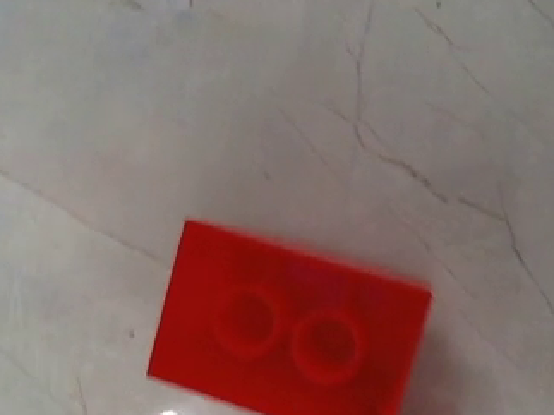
### If I'm looking through this camera, how far away is the spot at pixel (170, 215) (millimeters)? Leave out the unit.
151

### The spot at pixel (417, 9) is less than 330 millimetres from camera, true?
Yes

### From where the camera sits, does the spot at pixel (506, 395) lie nearer than the spot at pixel (43, 256)?
Yes

